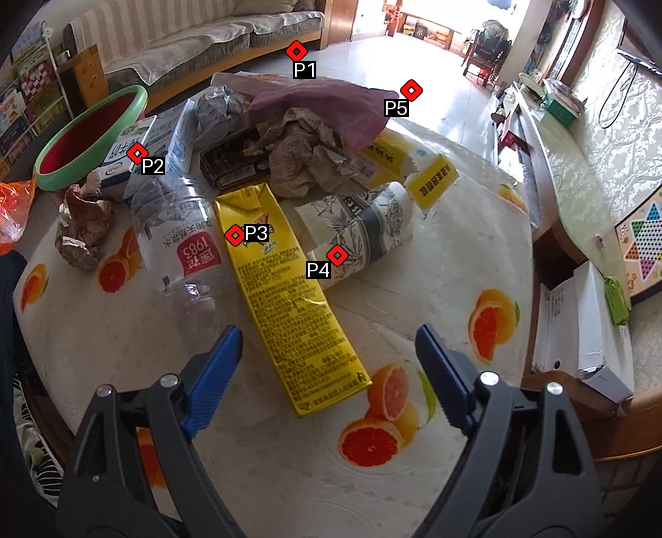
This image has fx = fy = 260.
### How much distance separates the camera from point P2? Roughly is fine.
18 cm

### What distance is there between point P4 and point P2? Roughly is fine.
22 cm

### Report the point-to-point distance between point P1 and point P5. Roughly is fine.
102 cm

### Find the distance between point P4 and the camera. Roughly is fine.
15 cm

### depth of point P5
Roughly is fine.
140 cm

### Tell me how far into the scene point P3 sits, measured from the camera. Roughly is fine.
13 cm

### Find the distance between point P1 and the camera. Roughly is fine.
158 cm

